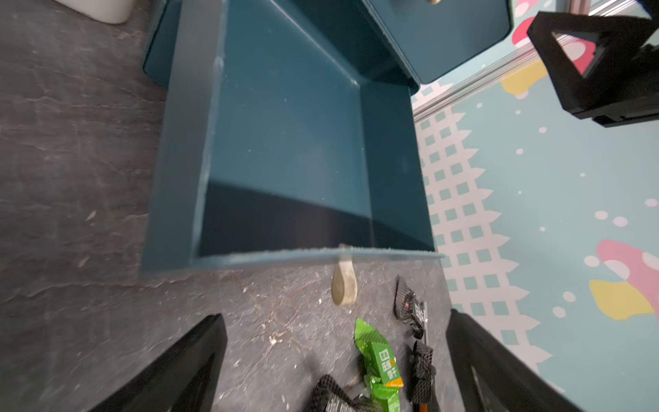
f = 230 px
- viewer distance to pixel column 127, row 336: 12.9 cm.
- camera-to-green cookie at column 379, row 361 distance: 25.2 cm.
- pixel column 289, row 103 z-depth: 17.6 cm.
- depth of pixel column 575, row 69: 18.7 cm.
- camera depth of pixel column 509, row 331: 54.5 cm.
- nearer item, pixel column 341, row 117 vs pixel column 70, row 307: Pixel column 70, row 307.
- pixel column 72, row 293 depth: 11.9 cm.
